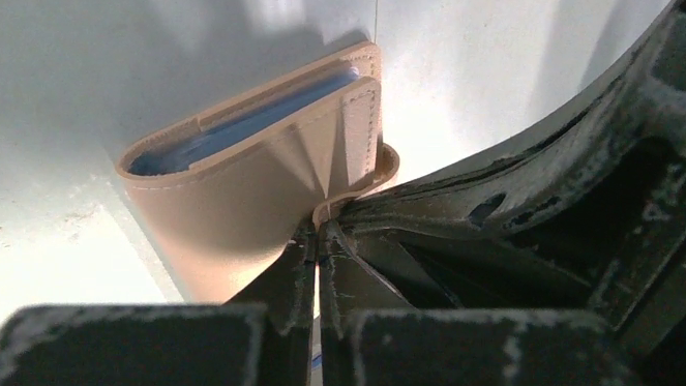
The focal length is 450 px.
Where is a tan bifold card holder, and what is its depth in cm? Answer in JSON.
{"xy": [260, 166], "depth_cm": 12.3}
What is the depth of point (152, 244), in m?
0.134
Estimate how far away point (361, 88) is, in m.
0.129
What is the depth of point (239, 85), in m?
0.117
